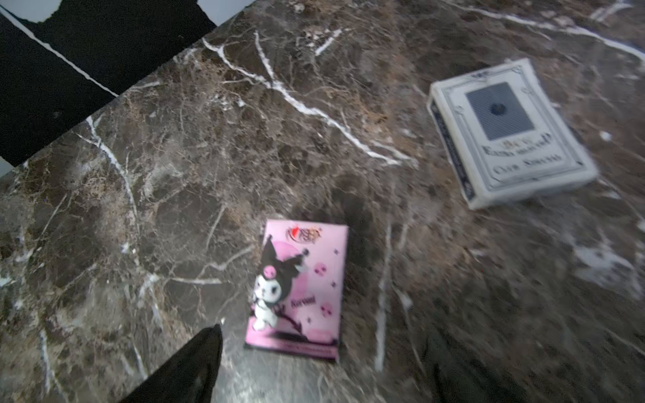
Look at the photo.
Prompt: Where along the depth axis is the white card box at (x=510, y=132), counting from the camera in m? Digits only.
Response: 0.145

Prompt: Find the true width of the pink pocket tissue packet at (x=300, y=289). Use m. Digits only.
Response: 0.052

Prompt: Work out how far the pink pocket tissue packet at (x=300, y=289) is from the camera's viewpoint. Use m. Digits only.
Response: 0.130

